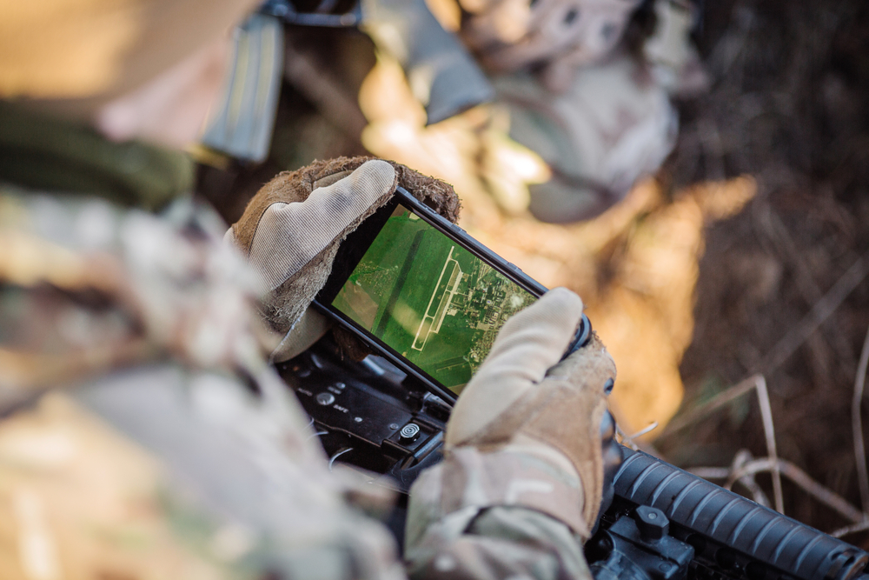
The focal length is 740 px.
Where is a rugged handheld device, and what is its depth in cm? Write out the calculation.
Position in the image: (427, 294)
Endpoints: (338, 252), (573, 349)
Apparent size = √((573 - 338)² + (349 - 252)²) = 254 px
Actual size ≈ 13.9 cm
Depth = focal length · actual size / apparent size = 740 · 13.9 / 254 = 40.5 cm
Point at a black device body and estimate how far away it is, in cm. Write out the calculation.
Position in the image: (397, 291)
Endpoints: (334, 260), (587, 320)
Apparent size = √((587 - 334)² + (320 - 260)²) = 260 px
Actual size ≈ 14.2 cm
Depth = focal length · actual size / apparent size = 740 · 14.2 / 260 = 40.4 cm
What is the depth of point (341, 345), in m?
0.450
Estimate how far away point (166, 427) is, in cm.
23.0
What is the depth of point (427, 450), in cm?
38.9
